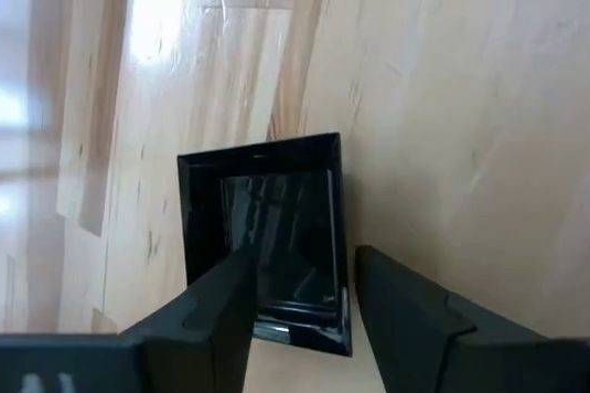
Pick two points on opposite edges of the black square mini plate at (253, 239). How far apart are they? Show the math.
Physical size ≈ 6.1 cm
Opposite edges: (258, 143), (270, 341)
Size in the image = √((270 − 258)² + (341 − 143)²) = 198 px
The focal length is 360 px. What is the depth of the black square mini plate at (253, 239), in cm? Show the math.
Distance from the camera = focal length × physical size ÷ size in the image = 360 × 6.1 ÷ 198 = 11.1 cm
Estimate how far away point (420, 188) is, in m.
0.102
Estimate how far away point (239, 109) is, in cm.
13.1
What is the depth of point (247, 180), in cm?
11.5
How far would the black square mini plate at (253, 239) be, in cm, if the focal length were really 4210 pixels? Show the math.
Distance from the camera = focal length × physical size ÷ size in the image = 4210 × 6.1 ÷ 198 = 129.7 cm
